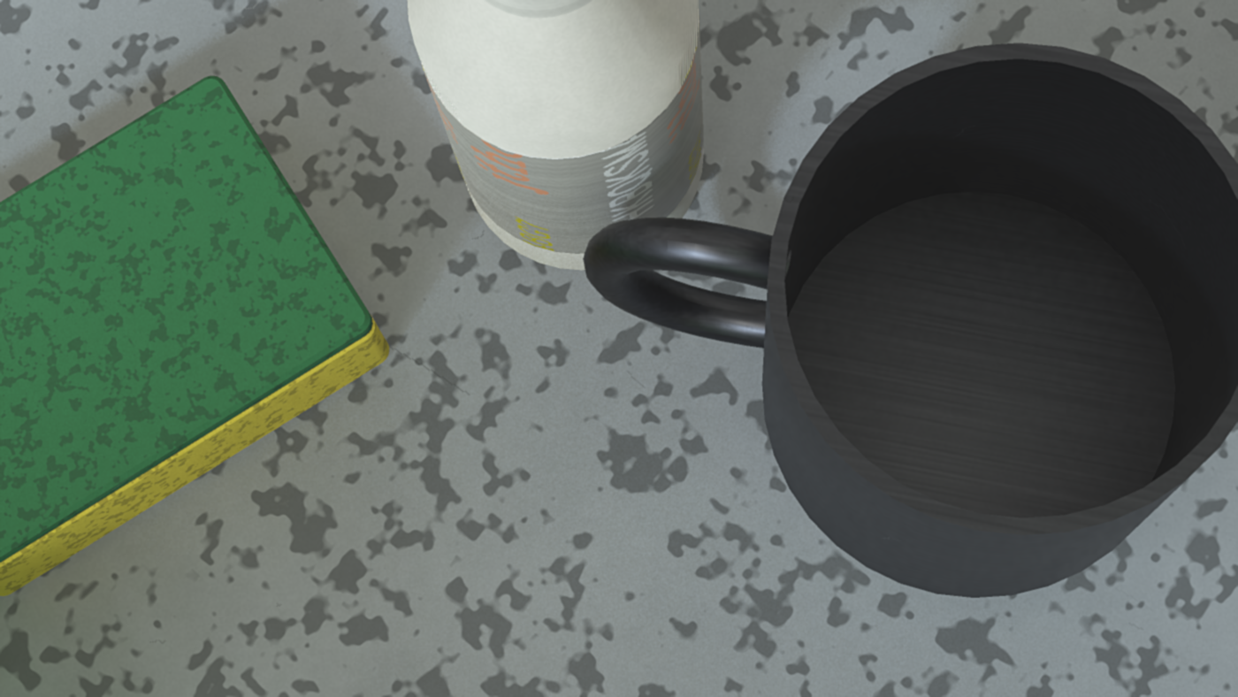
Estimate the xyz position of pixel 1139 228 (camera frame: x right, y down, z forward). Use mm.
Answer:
(106, -24, 545)

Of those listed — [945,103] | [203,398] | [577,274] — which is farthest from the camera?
[577,274]

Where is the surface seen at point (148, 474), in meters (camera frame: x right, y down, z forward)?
(-0.096, 0.026, 0.545)

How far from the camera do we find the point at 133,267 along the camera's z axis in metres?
0.546

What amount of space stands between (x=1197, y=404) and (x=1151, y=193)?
0.043 metres

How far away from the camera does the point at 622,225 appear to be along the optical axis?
501 millimetres

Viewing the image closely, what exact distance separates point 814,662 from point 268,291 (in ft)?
0.448

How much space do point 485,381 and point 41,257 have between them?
3.79 inches

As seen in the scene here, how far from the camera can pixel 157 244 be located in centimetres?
54.7

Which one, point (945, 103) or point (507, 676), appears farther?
point (507, 676)

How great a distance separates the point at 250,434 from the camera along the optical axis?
56.3 cm

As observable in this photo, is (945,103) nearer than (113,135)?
Yes

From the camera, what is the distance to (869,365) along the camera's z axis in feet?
1.857

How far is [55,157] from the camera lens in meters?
0.587

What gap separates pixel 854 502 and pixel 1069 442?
0.080m

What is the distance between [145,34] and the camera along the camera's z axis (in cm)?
59.2

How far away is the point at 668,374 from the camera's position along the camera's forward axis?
0.572 m

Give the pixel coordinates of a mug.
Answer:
(977, 313)
